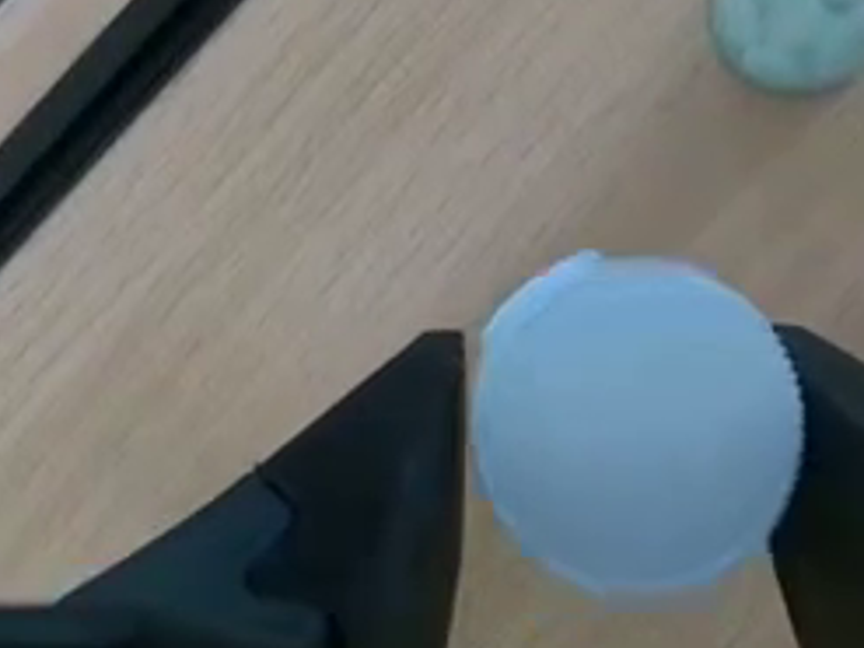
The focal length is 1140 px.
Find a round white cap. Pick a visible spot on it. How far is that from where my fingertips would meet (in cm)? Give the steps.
Where the fingertips would meet: pixel (613, 377), depth ~ 10.9 cm
Round white cap: pixel (638, 411), depth ~ 8.4 cm
Forward = object depth - fingertip depth = 8.4 - 10.9 = -2.5 cm
Right of the fingertips ~ -0.1 cm
Down from the fingertips ~ -0.2 cm
Distance = sqrt(forward**2 + right**2 + down**2) = sqrt((-2.5)**2 + (-0.1)**2 + (-0.2)**2) = 2.5 cm
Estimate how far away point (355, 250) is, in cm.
15.1
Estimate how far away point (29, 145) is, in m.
0.179
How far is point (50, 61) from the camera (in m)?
0.184
